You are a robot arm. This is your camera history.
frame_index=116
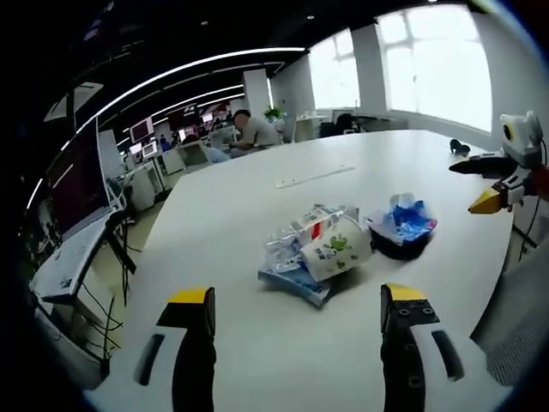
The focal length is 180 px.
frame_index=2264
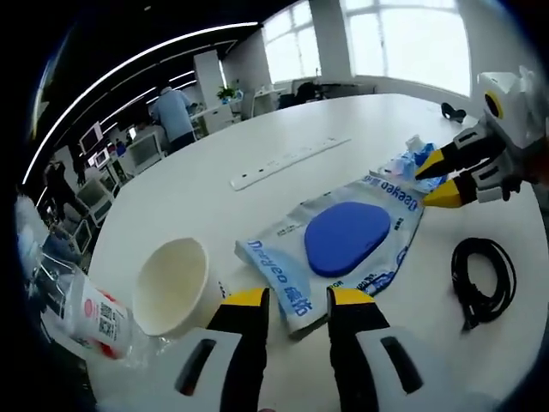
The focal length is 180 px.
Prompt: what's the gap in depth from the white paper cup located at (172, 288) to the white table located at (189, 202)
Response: 19.8 centimetres

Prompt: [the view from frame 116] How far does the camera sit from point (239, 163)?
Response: 89.5 centimetres

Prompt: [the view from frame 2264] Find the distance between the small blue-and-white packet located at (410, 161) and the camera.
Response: 21.6 centimetres

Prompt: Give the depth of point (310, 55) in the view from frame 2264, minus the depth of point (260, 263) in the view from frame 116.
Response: 209.1 centimetres

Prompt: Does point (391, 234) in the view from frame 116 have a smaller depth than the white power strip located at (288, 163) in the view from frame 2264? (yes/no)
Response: yes

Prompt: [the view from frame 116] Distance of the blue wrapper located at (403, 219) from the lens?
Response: 28.7 centimetres

